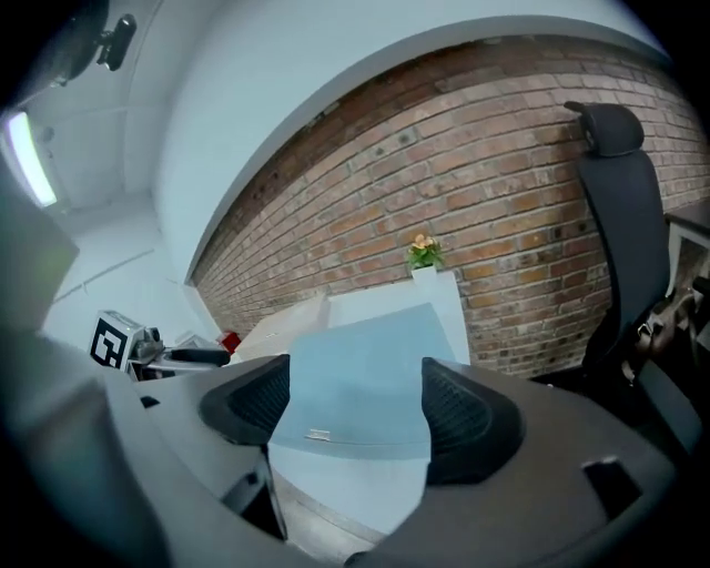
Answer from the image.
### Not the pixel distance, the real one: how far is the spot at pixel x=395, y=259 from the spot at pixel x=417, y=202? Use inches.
They're about 8.1 in apart.

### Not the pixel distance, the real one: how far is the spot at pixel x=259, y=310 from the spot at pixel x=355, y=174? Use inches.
They're about 46.0 in apart.

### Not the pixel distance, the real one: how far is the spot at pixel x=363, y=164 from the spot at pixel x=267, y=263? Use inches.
They're about 28.8 in apart.

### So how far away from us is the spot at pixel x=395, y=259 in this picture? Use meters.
I'd estimate 0.588 m.

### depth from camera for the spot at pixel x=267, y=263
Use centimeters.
It's roughly 90.4 cm from the lens.

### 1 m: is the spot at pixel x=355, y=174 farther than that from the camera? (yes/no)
No.

